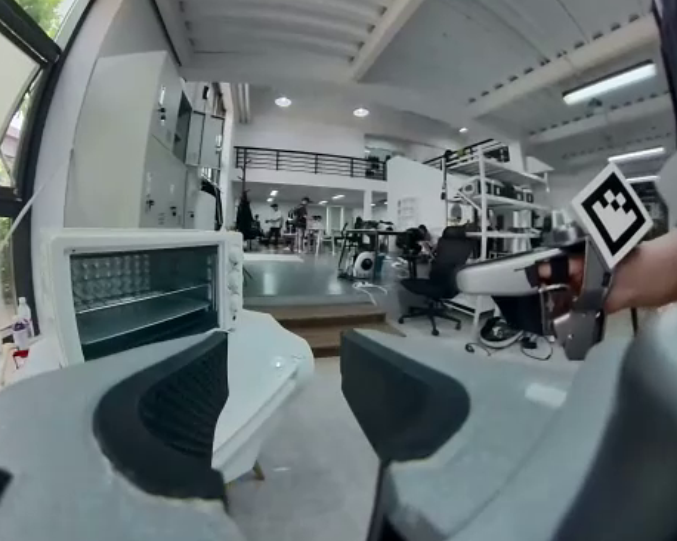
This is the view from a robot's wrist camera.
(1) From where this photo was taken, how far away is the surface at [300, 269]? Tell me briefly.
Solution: 3.64 metres from the camera.
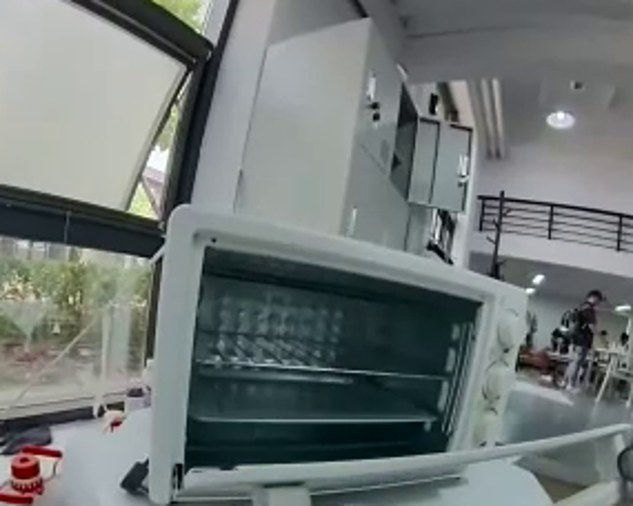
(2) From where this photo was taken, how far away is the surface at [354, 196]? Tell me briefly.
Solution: 0.99 metres from the camera.
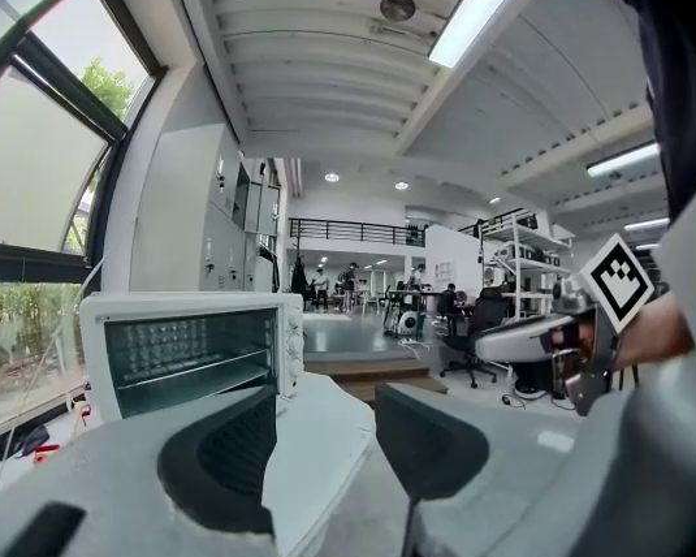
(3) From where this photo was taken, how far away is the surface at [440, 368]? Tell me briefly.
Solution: 2.20 metres from the camera.
